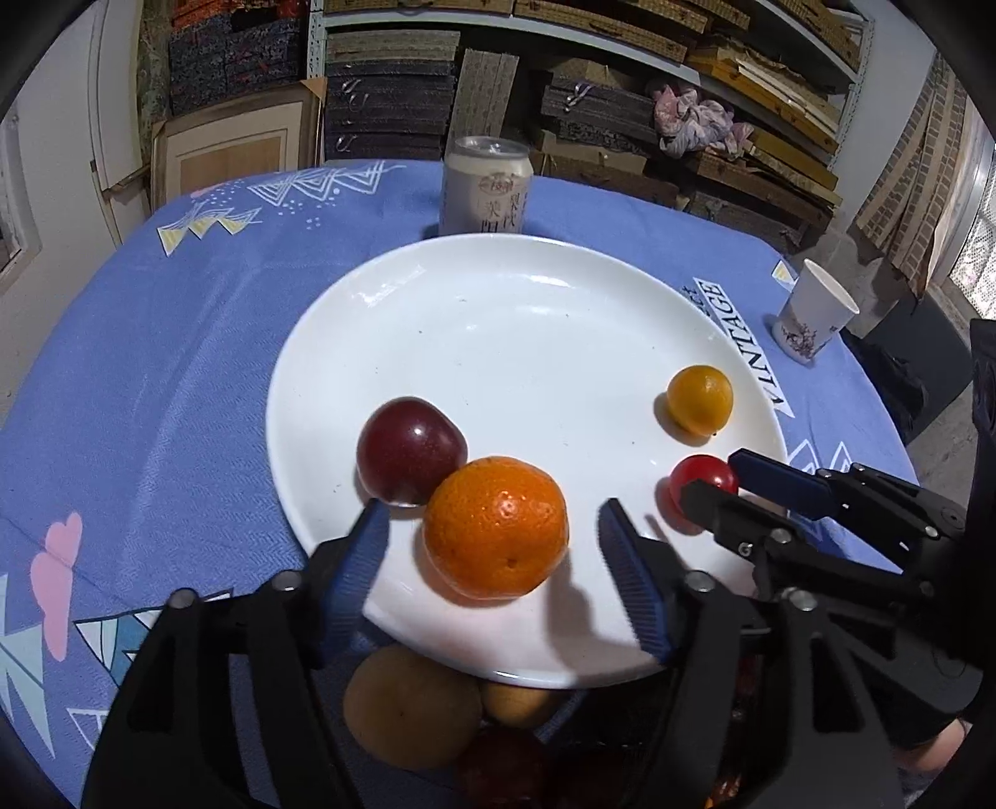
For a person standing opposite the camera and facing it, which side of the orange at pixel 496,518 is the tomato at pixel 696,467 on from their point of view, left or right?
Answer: left
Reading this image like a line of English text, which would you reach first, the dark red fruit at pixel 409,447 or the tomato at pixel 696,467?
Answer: the dark red fruit
